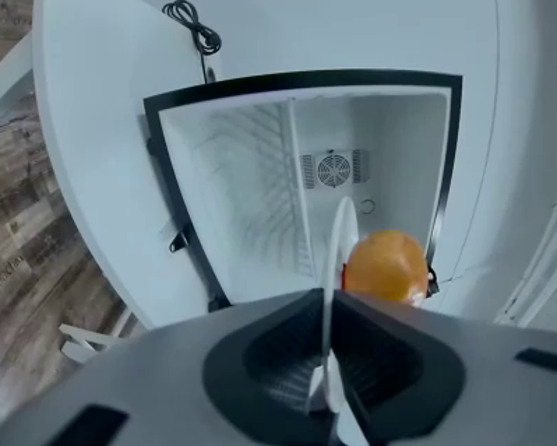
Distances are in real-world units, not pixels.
<question>How far is pixel (x=480, y=51) to pixel (x=402, y=250)?</question>
<answer>~127.4 centimetres</answer>
<question>depth from camera for pixel (x=433, y=125)</question>
<answer>~25.3 centimetres</answer>
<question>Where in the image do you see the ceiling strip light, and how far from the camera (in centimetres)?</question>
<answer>I can't answer that: there isn't a ceiling strip light in the photo.</answer>
<question>Estimate how far from the lens the food is.</question>
<answer>~13.5 centimetres</answer>
